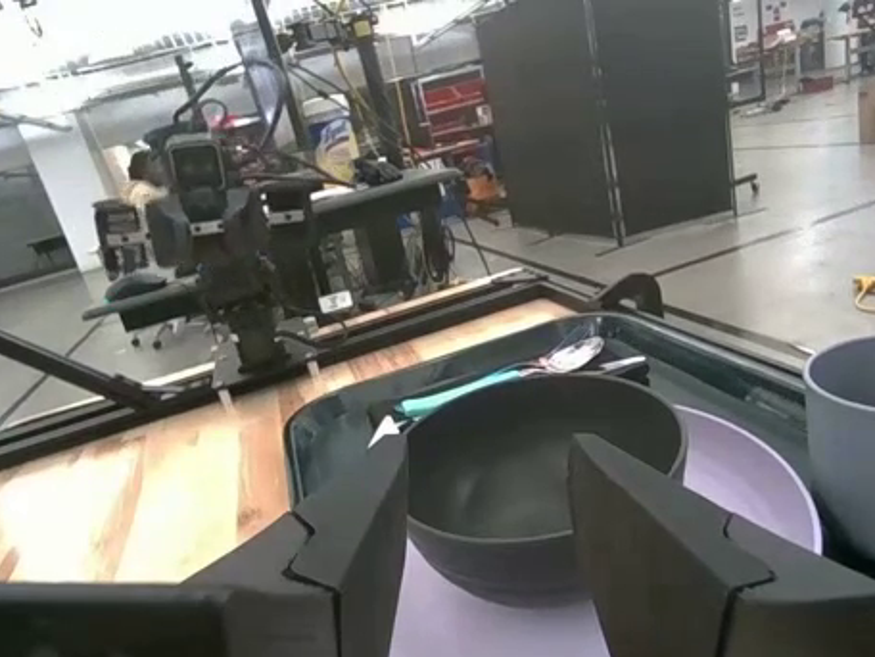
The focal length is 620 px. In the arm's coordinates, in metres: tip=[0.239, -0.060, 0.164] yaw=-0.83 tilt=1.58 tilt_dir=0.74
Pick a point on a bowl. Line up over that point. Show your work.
Bowl: at (532, 481)
Spot straight below the gripper: below the image
Offset right in the image ≈ 0.024 m
Offset up in the image ≈ 0.220 m
Image right, in the arm's axes = (cos(yaw), sin(yaw)) = (cos(-0.83), sin(-0.83)) = (0.675, -0.738)
Image up, in the arm's axes = (-sin(yaw), cos(yaw)) = (0.738, 0.675)
Move = offset right × image right + offset up × image up = 0.024 × (0.675, -0.738) + 0.220 × (0.738, 0.675) = (0.179, 0.131) m
Target = tip + move = (0.239, -0.060) + (0.179, 0.131) = (0.418, 0.071) m
Length of the move = √(0.179² + 0.131²) = 0.222 m
Lined up to begin with (within 0.02 m)? 0.222 ≥ 0.02, so no
